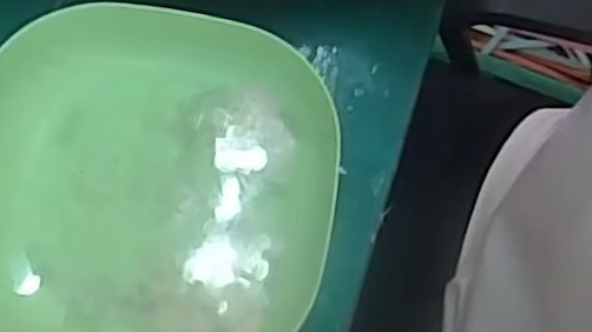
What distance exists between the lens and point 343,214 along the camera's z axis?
12.62 inches

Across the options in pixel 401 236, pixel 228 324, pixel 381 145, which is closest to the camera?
pixel 228 324

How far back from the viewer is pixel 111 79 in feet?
1.043

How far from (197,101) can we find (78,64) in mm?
51

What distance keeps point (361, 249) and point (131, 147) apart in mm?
104

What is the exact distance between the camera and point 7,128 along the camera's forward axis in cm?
30.8

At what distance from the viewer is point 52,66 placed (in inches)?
12.18

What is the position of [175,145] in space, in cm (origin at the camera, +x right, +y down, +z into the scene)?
(-5.0, -0.9, 32.0)

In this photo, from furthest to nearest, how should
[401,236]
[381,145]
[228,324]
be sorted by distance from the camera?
[401,236]
[381,145]
[228,324]

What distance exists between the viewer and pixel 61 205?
31.3 centimetres

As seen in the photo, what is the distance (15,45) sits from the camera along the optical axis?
30.1 centimetres

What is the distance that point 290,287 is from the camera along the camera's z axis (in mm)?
305

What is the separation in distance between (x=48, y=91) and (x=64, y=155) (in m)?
0.027

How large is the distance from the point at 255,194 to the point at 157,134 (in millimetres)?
48

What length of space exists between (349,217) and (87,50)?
0.127 metres

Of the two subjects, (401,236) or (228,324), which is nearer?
(228,324)

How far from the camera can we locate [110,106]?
32.0cm

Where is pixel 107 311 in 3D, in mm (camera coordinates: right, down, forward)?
(-73, 56, 299)

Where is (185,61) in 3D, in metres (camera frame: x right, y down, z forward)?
(-0.046, -0.043, 0.317)

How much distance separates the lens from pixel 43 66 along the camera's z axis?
30.8 centimetres

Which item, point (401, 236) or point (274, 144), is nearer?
point (274, 144)
